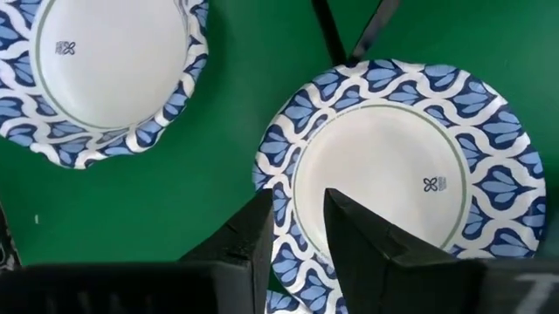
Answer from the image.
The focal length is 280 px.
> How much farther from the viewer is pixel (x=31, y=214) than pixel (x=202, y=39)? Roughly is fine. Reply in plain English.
Roughly 5 centimeters farther from the camera.
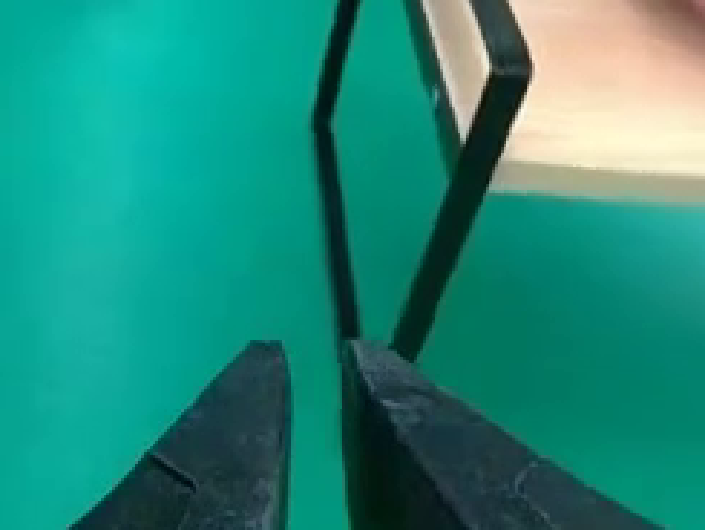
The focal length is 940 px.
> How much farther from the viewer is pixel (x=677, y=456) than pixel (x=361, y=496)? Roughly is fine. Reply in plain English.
Roughly 30 centimeters farther from the camera.
